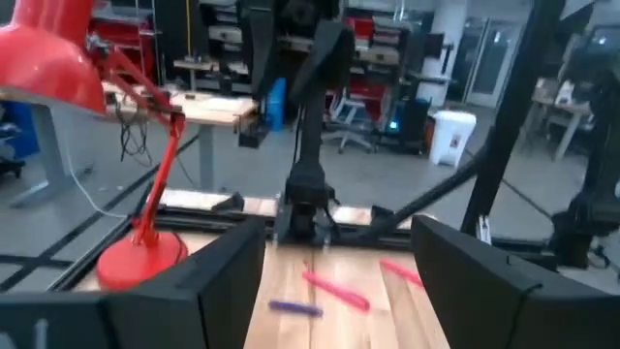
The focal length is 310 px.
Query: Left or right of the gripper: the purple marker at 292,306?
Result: left
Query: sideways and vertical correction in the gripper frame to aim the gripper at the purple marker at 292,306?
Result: left by 1.8 inches; down by 12.5 inches
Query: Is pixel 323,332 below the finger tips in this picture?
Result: yes
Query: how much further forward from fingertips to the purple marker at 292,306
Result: roughly 12.3 inches
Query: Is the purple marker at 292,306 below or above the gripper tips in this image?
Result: below
